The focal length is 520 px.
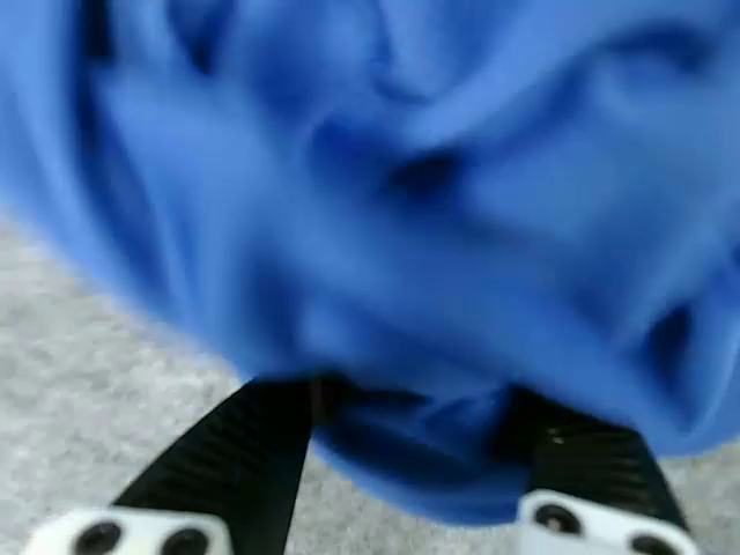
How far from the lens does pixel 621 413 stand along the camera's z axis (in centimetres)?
9.7

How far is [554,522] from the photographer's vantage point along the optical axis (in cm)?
7.5

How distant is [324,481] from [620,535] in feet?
0.243

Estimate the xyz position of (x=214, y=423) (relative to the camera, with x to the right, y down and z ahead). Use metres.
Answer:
(-0.026, 0.028, 0.097)

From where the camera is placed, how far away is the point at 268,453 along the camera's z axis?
3.64 inches

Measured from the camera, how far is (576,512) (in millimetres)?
74

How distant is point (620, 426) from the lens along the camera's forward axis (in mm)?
97

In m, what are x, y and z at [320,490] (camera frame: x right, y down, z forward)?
(-0.009, 0.054, 0.129)

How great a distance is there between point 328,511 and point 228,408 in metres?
0.049

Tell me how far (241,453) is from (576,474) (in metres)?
0.056

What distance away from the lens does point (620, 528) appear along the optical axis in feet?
0.236

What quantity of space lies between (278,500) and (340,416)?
0.083ft

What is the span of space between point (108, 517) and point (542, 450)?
6.9 centimetres

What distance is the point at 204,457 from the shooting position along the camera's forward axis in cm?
9.0

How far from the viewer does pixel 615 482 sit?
8.3 cm

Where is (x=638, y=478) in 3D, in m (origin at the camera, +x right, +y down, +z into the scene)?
(0.045, 0.033, 0.085)

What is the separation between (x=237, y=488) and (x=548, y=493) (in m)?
0.048

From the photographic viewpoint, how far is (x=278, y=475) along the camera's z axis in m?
0.092
